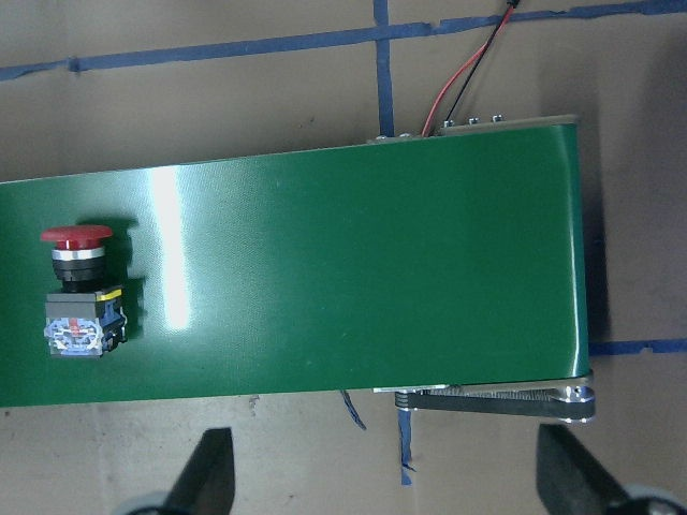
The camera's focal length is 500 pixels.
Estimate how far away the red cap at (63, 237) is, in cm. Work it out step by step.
Physical size: about 3.9 cm
Edges: (41, 237), (105, 237)
Apparent size = 105 - 41 = 64 px
Depth = focal length * physical size / apparent size = 500 * 3.9 / 64 = 30.5 cm
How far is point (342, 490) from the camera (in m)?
0.393
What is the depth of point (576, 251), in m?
0.295
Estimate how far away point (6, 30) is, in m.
0.385
